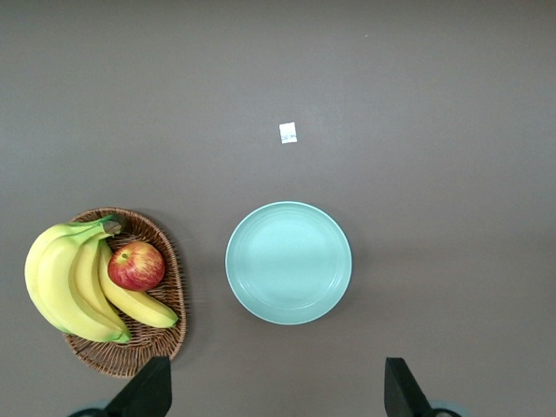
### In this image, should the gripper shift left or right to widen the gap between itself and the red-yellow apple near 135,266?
right

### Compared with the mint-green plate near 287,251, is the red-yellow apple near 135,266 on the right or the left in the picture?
left

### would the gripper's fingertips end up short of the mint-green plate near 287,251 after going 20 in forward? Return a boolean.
false

